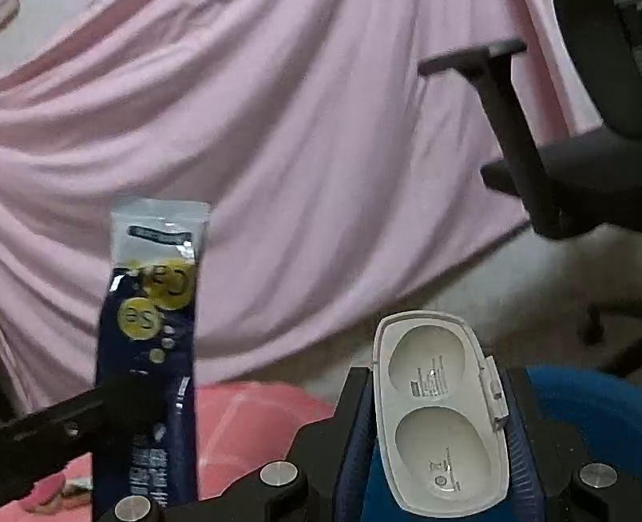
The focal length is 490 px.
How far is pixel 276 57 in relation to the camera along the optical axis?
100.2 cm

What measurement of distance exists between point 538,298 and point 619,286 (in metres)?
0.222

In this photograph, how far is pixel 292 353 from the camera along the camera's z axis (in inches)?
47.53

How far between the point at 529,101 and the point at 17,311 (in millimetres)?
1453

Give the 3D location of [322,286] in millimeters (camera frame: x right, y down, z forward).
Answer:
(4, 58, 1142)

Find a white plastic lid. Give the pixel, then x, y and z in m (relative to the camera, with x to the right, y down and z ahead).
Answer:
(440, 425), at (0.027, 0.039, 0.108)

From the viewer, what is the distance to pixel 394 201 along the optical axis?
108.3 cm

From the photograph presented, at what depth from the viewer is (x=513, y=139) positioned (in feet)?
1.783

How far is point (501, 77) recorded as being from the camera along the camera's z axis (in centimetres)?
51.7

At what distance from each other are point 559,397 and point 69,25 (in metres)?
1.322

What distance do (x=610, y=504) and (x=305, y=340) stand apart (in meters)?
1.140

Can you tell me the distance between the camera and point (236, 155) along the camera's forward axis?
1082 millimetres

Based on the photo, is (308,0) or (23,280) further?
(23,280)

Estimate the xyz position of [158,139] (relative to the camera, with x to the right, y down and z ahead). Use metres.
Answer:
(-0.387, -0.275, 1.076)

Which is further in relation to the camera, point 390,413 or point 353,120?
point 353,120

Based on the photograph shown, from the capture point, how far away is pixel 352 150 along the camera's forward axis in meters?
1.055

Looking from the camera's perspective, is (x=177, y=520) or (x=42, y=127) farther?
(x=42, y=127)

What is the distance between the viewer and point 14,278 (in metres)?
1.208
